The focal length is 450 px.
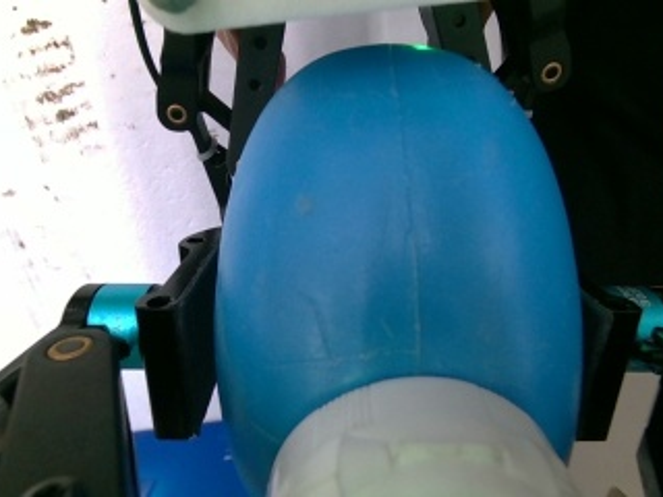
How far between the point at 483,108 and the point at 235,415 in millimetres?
63

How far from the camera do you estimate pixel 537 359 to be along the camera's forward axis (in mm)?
66

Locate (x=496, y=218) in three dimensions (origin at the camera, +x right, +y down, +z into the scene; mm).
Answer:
(24, -4, 67)

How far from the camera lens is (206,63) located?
11.5 centimetres

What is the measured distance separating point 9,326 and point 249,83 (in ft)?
0.900

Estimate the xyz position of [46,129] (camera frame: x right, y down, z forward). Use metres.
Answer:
(-0.160, -0.067, 0.249)

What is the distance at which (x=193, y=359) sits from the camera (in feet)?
0.271

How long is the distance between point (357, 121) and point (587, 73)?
0.373m

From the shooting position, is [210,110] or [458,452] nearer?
[458,452]

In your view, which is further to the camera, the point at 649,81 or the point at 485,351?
the point at 649,81

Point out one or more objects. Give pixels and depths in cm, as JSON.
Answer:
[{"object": "blue bottle", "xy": [398, 280], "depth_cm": 6.5}]

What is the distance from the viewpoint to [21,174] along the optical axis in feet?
0.842

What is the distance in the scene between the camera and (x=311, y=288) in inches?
2.58

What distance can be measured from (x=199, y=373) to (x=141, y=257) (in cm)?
21.0

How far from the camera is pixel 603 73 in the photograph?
35.4 centimetres

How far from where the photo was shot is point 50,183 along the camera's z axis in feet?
0.848

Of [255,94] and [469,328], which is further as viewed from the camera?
[255,94]

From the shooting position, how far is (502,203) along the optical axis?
0.068 meters
